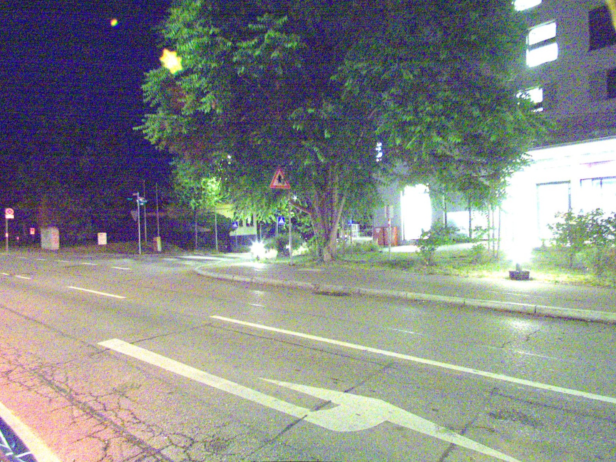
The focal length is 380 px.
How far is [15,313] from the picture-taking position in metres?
6.85

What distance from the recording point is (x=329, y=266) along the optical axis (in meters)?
12.1

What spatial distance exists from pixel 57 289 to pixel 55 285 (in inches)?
39.2

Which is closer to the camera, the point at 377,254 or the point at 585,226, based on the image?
the point at 585,226

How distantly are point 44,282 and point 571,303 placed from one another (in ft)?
41.9

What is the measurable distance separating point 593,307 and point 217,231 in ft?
116

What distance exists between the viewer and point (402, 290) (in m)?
8.03

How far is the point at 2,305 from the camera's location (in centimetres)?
749

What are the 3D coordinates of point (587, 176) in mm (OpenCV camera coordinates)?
(12508, -2384, 17564)

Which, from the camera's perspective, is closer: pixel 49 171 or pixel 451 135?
pixel 451 135

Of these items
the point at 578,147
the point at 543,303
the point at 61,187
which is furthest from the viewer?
the point at 61,187

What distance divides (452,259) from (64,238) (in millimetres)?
29084

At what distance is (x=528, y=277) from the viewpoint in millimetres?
8689

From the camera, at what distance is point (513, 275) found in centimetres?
917

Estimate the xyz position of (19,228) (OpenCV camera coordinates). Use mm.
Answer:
(-29944, -245, 39062)

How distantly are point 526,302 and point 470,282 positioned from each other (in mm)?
1878

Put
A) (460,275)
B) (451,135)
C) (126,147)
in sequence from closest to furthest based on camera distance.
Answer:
1. (451,135)
2. (460,275)
3. (126,147)

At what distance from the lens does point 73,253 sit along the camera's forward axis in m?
27.7

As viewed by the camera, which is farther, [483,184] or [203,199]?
[203,199]

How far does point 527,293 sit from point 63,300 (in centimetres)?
933

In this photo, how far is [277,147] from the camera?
11878 mm

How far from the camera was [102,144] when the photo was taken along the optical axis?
28.9 m

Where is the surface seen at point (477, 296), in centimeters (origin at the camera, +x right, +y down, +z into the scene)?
(310, 117, 712)
